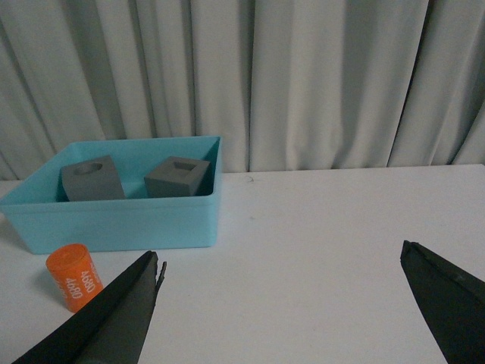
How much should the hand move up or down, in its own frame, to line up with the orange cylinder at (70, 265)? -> 18.7 cm down
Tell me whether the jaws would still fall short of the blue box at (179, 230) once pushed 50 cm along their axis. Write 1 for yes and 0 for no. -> 0
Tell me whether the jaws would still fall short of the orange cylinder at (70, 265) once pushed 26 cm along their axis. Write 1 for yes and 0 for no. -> 0
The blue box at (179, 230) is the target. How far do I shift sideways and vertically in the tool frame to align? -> 10.8 cm to the left, 22.5 cm down
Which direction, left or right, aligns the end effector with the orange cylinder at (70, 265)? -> left
